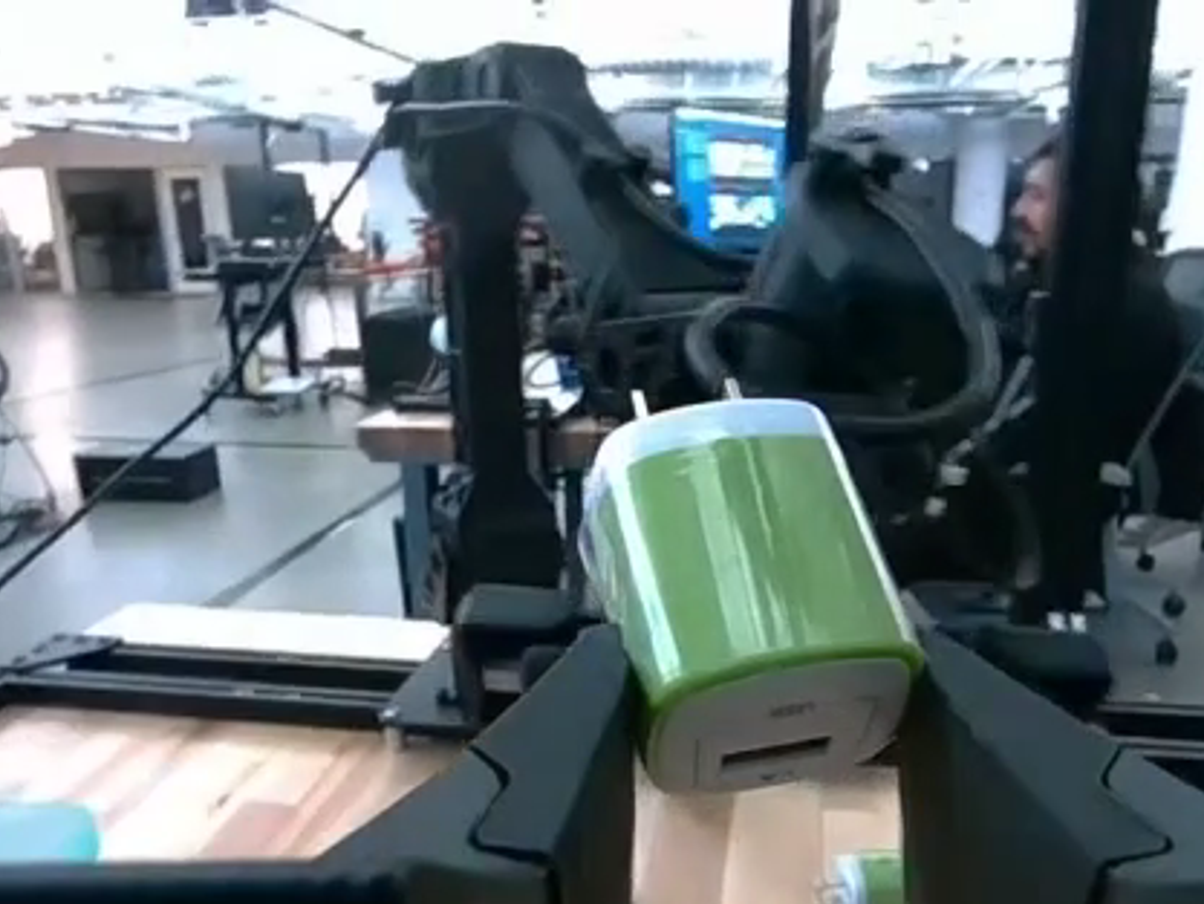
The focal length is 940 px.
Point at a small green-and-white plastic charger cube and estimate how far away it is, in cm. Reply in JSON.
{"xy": [743, 619], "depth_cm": 9.1}
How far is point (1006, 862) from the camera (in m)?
0.074
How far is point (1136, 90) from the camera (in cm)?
46.3
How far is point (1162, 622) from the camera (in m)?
2.690
